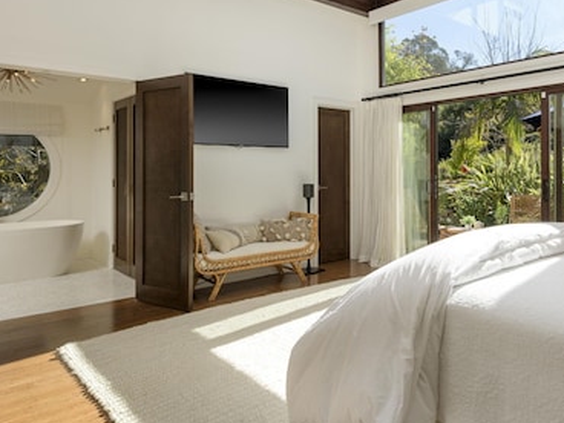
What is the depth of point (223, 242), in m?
4.383
